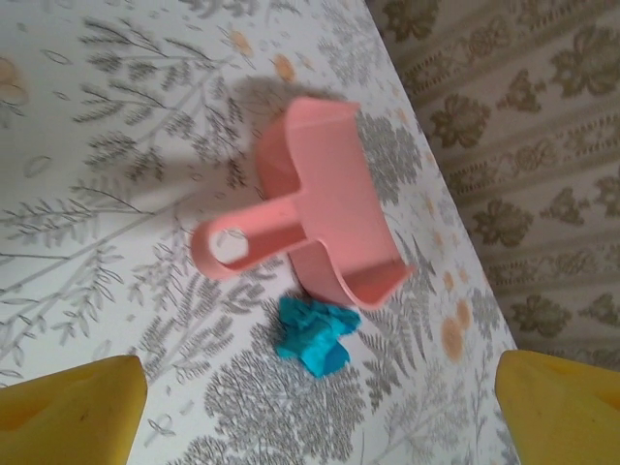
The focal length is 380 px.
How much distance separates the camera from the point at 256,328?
20.0 cm

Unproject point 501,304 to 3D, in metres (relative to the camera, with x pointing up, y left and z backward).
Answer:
(-0.100, -0.263, -0.525)

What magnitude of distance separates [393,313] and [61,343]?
0.730ft

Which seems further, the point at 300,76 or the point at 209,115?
the point at 300,76

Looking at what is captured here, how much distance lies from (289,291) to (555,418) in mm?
163

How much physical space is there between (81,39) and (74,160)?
6.0 centimetres

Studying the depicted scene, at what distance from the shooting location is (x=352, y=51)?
1.143ft

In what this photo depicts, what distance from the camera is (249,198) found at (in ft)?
0.716

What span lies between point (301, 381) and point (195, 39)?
20.6 cm

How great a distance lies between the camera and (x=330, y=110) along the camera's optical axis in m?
0.276

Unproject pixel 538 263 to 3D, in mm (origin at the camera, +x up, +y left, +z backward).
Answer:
(-39, -285, -474)

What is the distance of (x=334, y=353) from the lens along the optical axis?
0.215m

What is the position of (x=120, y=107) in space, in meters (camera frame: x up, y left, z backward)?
(0.059, 0.090, -0.175)

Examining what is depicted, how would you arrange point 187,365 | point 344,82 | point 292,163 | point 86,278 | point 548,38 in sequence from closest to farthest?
point 86,278, point 187,365, point 292,163, point 344,82, point 548,38

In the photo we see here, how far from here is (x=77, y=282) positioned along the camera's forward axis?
0.145m

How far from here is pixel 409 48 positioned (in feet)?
1.493

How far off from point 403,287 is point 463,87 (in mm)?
270

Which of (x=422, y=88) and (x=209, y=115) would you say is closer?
(x=209, y=115)

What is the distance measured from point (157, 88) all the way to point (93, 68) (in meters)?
0.030

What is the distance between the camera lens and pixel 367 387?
25.2cm

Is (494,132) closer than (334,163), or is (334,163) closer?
(334,163)

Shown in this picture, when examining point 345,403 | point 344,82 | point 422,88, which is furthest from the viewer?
point 422,88

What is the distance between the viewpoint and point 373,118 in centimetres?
34.7
